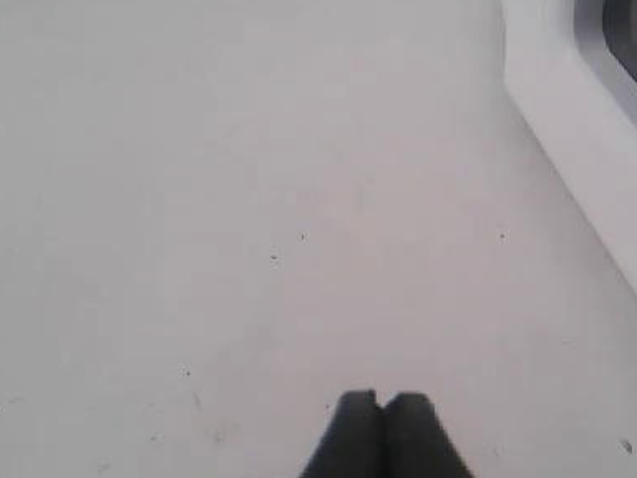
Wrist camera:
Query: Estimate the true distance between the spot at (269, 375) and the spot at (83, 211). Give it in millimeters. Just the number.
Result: 125
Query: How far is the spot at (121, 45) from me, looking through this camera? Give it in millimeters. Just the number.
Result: 455
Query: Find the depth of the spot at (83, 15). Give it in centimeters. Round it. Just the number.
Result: 48
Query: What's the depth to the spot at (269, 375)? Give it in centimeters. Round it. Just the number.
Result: 28
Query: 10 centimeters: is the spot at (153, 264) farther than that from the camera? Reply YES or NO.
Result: YES
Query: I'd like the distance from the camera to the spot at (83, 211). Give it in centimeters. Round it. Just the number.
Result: 36
